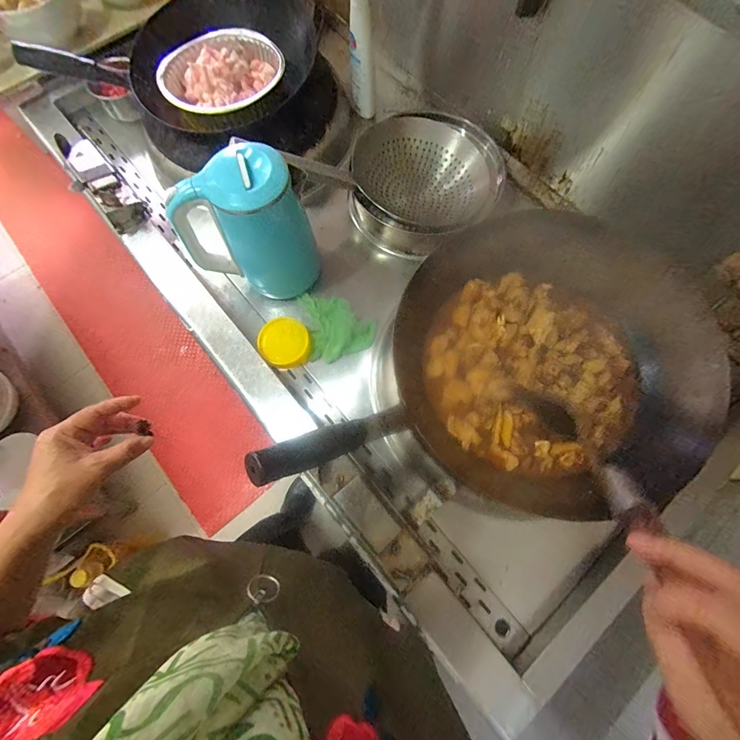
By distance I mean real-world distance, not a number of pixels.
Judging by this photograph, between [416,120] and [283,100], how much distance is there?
0.917 ft

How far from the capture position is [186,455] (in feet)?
4.381

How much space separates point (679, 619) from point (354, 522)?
14.89 inches

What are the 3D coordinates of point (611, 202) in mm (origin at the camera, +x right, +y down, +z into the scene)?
(451, -312, 664)

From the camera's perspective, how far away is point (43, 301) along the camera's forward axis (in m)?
1.521

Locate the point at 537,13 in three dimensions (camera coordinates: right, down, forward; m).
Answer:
(0.267, -0.567, 0.566)

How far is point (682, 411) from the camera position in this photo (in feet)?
1.554

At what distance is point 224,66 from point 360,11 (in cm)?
28.0

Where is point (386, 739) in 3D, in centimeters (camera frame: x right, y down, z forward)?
(0.9, 21.4, 20.6)

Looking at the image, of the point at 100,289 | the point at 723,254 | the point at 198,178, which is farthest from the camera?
the point at 100,289

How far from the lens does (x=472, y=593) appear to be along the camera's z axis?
1.808ft

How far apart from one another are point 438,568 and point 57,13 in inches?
53.72

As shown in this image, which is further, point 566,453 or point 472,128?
point 472,128

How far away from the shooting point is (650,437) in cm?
48.0

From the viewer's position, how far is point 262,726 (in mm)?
139

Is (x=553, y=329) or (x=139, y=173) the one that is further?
(x=139, y=173)

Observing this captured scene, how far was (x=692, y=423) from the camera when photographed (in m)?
0.461

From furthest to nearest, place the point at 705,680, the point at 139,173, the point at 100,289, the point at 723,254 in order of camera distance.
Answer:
the point at 100,289 > the point at 139,173 > the point at 723,254 > the point at 705,680

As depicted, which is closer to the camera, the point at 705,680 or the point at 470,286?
the point at 705,680

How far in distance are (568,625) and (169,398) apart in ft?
4.461

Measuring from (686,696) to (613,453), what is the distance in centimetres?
35.5

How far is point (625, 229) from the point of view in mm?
662

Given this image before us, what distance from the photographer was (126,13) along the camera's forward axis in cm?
84.4
